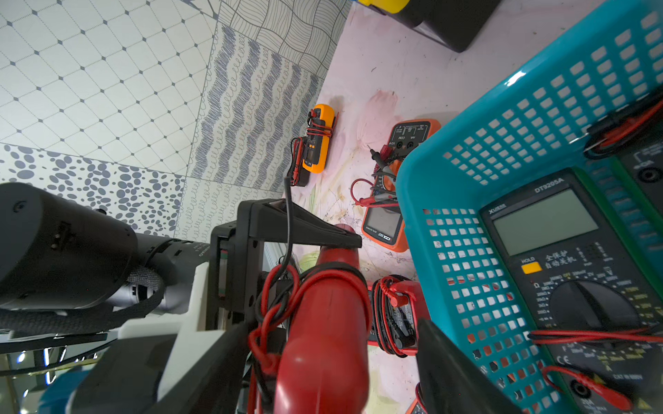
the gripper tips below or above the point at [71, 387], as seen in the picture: Above.
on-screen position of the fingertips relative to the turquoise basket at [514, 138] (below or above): Below.
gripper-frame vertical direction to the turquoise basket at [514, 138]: Up.
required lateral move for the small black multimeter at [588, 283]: Right.
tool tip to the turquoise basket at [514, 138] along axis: 0.145 metres.
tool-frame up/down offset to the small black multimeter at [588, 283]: Down by 0.042 metres.
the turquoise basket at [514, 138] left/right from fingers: Right by 0.163 metres.
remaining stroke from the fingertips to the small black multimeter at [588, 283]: 0.070 metres.
